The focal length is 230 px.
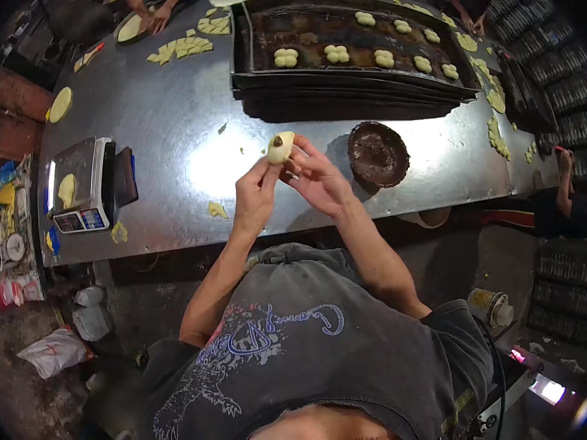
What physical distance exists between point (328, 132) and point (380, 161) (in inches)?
7.58

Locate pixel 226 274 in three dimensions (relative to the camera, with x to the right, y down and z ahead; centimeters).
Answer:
(-11.1, 9.0, 35.7)

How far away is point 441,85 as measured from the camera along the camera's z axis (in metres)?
0.55

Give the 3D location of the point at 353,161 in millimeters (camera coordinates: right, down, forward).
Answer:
(171, -165, 611)

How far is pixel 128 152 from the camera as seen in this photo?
0.61 meters

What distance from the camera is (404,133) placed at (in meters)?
0.68

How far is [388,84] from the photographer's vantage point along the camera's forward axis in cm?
57.0

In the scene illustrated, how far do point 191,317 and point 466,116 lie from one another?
1.21 meters

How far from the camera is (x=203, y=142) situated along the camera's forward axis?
650 mm

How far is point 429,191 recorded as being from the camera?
0.71 meters

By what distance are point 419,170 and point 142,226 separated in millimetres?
981

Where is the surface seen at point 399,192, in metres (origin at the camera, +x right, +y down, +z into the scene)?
(0.356, -0.094, 0.692)

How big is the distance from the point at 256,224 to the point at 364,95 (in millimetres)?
558

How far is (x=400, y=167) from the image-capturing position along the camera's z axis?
24.29 inches

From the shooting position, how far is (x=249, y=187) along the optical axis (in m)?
0.34

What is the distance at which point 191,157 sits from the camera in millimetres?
645

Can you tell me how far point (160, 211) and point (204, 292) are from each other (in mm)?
421

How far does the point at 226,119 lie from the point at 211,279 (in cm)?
52.2
